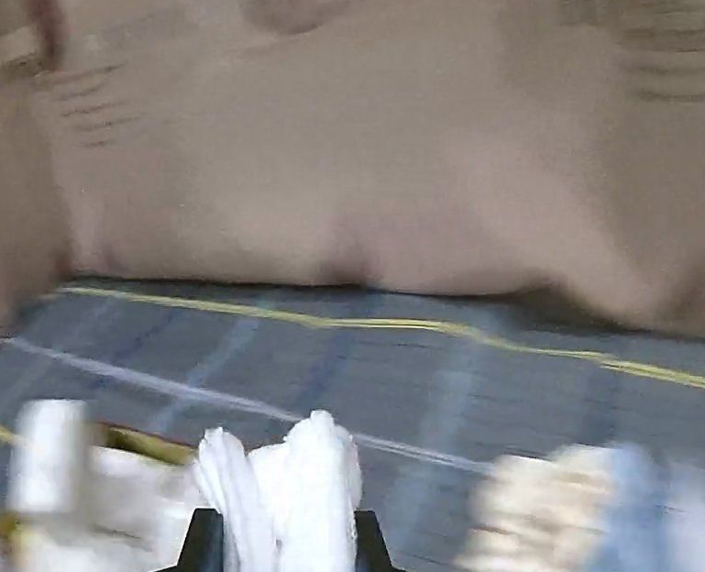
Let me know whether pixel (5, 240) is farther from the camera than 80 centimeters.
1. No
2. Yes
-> 1.
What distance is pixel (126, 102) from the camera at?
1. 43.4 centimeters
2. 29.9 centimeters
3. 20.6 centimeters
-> 1.
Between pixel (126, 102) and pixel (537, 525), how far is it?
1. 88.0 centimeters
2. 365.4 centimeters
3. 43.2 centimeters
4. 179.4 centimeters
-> 3.
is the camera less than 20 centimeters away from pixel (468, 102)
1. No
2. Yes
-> 1.
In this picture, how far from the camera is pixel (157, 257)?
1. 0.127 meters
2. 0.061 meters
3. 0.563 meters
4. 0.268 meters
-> 3.
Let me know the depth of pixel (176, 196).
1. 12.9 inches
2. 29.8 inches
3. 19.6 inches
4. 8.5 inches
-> 3.
